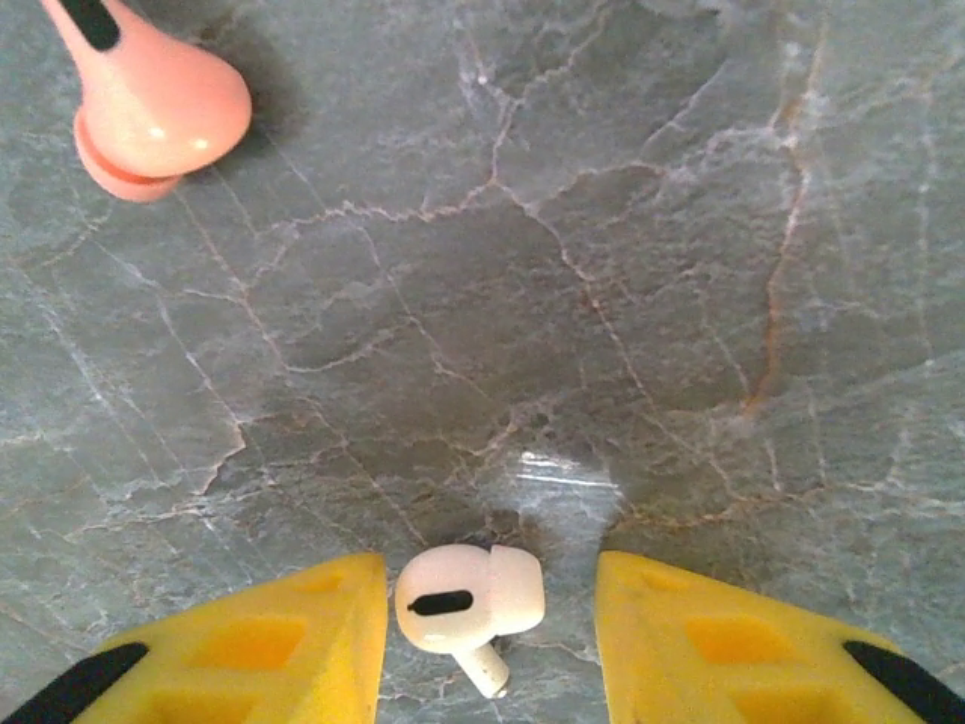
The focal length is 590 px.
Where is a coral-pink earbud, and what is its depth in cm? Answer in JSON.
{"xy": [166, 106], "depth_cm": 6.1}
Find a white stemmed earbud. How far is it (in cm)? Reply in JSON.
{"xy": [463, 596], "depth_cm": 8.4}
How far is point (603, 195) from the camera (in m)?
0.07
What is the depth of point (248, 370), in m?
0.09
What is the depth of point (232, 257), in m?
0.08
